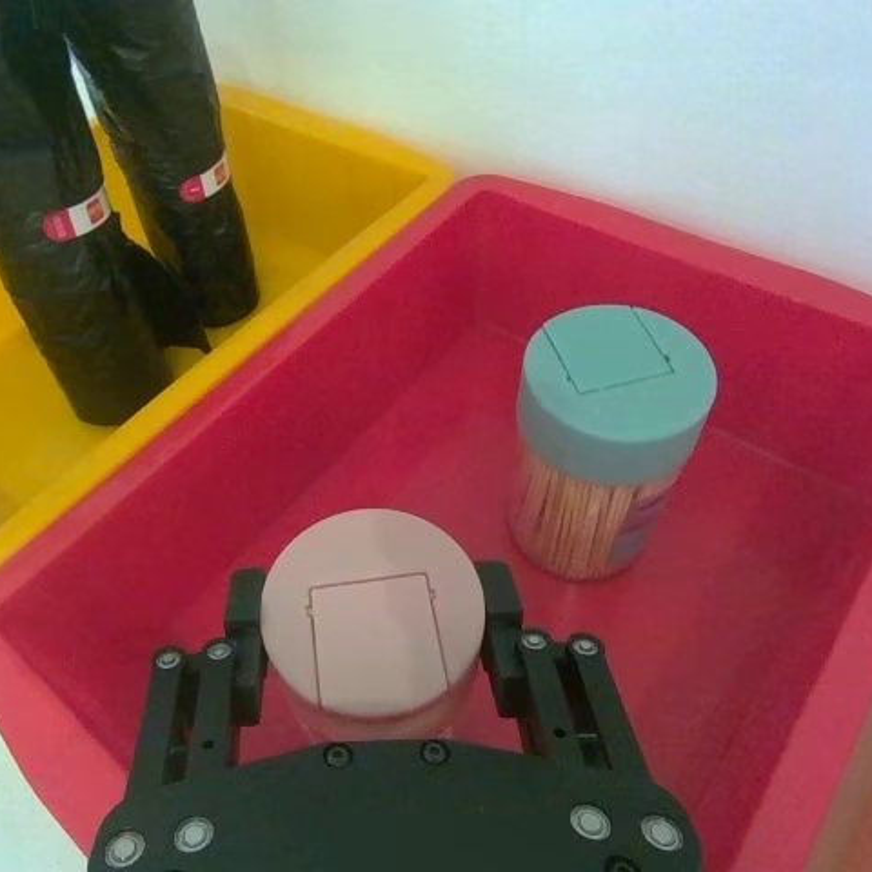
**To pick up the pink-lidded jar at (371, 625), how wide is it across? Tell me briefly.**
5 centimeters or so.

